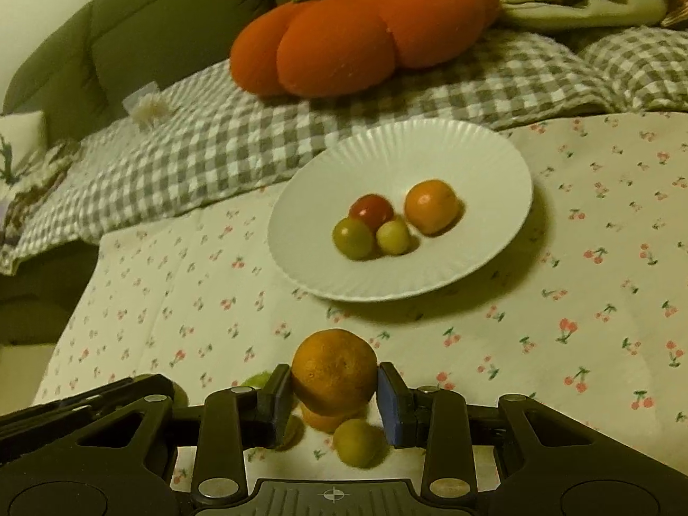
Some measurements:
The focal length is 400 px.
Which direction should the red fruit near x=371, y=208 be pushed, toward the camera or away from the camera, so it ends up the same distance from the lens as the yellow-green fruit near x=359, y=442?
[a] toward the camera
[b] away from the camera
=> [a]
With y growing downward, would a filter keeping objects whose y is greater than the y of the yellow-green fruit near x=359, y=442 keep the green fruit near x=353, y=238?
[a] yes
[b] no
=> [b]
